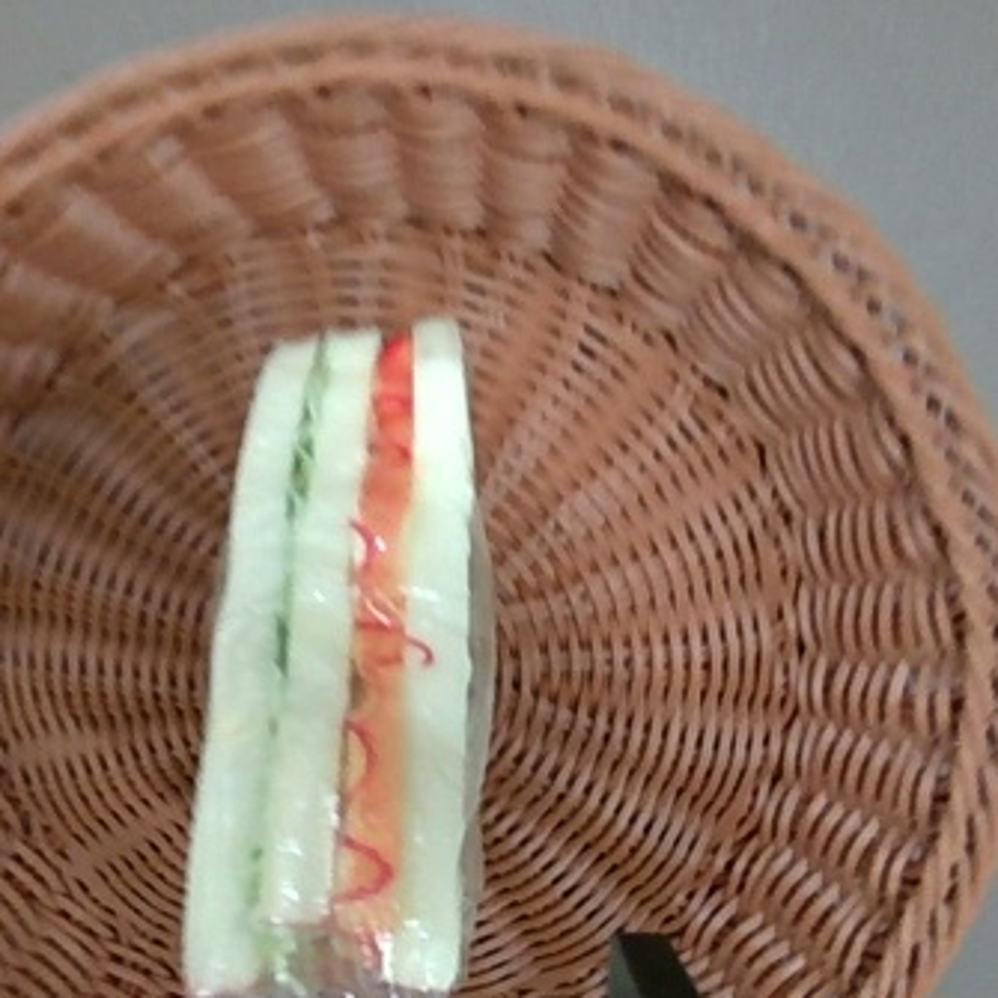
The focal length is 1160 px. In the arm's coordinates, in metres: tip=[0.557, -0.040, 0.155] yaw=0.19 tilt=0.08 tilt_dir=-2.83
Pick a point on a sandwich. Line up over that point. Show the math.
Sandwich: at (335, 674)
Spot straight below the gripper: (305, 855)
Offset right in the picture ≈ 0.003 m
Offset up in the picture ≈ 0.025 m
Picture right, in the arm's axes = (cos(yaw), sin(yaw)) = (cos(0.19), sin(0.19)) = (0.982, 0.189)
Picture up, in the arm's axes = (-sin(yaw), cos(yaw)) = (-0.189, 0.982)
Move = offset right * picture right + offset up * picture up = 0.003 * (0.982, 0.189) + 0.025 * (-0.189, 0.982) = (-0.002, 0.025) m
New position = tip + move = (0.557, -0.040) + (-0.002, 0.025) = (0.555, -0.015) m
Distance to move = sqrt((-0.002)^2 + 0.025^2) = 0.025 m
Lined up before the move (within 0.02 m)? 0.025 >= 0.02, so no
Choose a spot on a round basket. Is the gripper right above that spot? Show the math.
Round basket: at (799, 597)
Spot straight below the gripper: (305, 855)
Offset right in the picture ≈ 0.111 m
Offset up in the picture ≈ 0.023 m
Picture right, in the arm's axes = (cos(yaw), sin(yaw)) = (cos(0.19), sin(0.19)) = (0.982, 0.189)
Picture up, in the arm's axes = (-sin(yaw), cos(yaw)) = (-0.189, 0.982)
Move = offset right * picture right + offset up * picture up = 0.111 * (0.982, 0.189) + 0.023 * (-0.189, 0.982) = (0.105, 0.044) m
New position = tip + move = (0.557, -0.040) + (0.105, 0.044) = (0.662, 0.004) m
Distance to move = sqrt(0.105^2 + 0.044^2) = 0.114 m
Lined up (within 0.02 m)? 0.114 >= 0.02, so no
